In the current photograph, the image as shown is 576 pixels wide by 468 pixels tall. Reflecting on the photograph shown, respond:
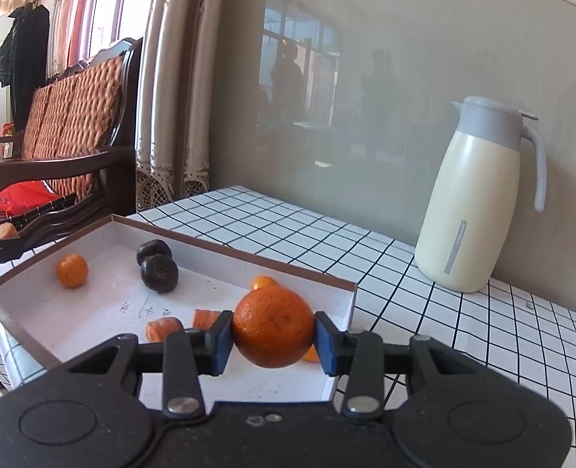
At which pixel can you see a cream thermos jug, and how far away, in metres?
(483, 201), 0.343 metres

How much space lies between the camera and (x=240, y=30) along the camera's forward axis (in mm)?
616

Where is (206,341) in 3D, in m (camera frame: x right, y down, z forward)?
(-0.028, 0.037, 0.098)

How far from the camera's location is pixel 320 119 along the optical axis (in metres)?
0.582

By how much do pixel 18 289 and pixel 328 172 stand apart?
1.835ft

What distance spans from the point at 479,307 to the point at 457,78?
374mm

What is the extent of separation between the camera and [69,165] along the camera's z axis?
0.584 meters

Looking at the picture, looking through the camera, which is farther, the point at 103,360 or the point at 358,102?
the point at 358,102

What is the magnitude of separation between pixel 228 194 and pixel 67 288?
0.409m

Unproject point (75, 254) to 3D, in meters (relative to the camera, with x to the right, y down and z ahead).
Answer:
(-0.246, 0.022, 0.291)

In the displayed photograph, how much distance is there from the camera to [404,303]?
14.19 inches

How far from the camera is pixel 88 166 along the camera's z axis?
0.637 metres

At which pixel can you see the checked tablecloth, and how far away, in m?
(466, 336), 0.307 m

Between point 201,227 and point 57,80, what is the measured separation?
153.3 cm

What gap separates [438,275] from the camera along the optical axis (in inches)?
15.88

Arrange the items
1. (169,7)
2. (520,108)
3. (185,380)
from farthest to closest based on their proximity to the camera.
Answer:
(169,7)
(520,108)
(185,380)

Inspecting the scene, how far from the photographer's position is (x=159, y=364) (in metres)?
0.083

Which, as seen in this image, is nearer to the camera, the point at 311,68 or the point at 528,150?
the point at 528,150

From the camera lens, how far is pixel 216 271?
1.138 ft
